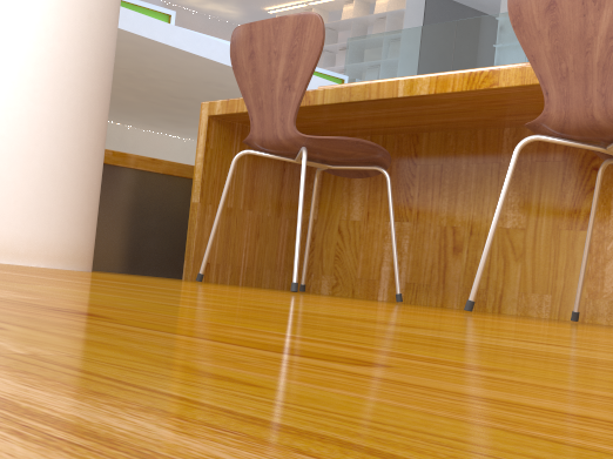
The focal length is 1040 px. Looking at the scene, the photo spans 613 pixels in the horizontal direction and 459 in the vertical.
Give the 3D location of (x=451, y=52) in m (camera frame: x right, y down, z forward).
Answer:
(1.61, -1.96, 11.56)

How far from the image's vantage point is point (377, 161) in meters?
2.79

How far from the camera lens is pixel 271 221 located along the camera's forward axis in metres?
3.69

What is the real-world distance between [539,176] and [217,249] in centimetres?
115

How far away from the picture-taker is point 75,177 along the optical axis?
2.75m

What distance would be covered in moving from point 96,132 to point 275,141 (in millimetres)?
488

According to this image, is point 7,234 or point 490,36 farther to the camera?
point 490,36

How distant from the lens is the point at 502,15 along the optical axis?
1105 centimetres

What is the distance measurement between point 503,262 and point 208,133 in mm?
1103

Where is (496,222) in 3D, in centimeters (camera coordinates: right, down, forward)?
(38, -1, 207)

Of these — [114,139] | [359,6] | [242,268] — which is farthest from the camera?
[114,139]

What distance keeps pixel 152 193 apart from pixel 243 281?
444 millimetres

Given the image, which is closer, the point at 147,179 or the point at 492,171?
the point at 492,171

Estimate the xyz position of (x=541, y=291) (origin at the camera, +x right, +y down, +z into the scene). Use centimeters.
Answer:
(67, 18, 292)

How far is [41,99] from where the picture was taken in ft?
8.83

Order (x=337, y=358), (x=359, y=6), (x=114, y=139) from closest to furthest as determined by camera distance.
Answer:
(x=337, y=358) < (x=359, y=6) < (x=114, y=139)

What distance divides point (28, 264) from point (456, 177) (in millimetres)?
1312

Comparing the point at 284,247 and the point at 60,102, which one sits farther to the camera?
the point at 284,247

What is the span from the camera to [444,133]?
3285 mm

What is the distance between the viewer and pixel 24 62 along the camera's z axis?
2.68m

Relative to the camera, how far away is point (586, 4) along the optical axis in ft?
6.38

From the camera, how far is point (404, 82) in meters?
2.80

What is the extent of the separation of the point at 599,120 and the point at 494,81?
63 cm
